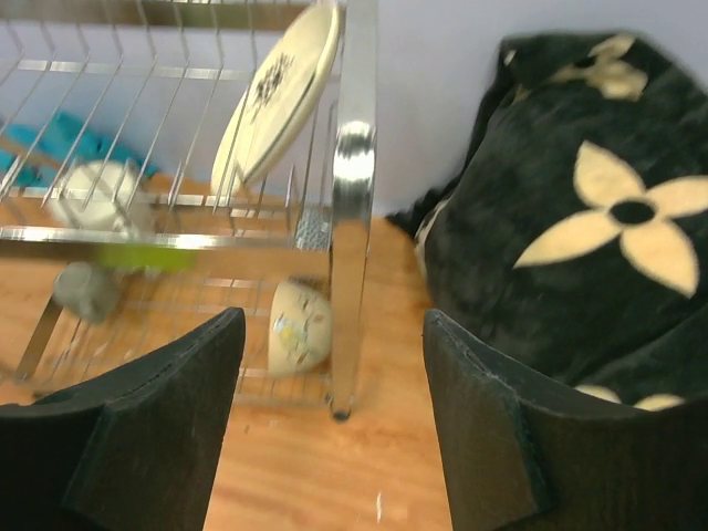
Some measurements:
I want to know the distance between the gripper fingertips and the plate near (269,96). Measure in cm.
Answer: Distance is 24.0 centimetres.
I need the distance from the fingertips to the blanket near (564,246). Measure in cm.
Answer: About 31.2 centimetres from the blanket near (564,246).
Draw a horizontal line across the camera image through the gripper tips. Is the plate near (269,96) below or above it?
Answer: In the camera image, the plate near (269,96) is above the gripper tips.
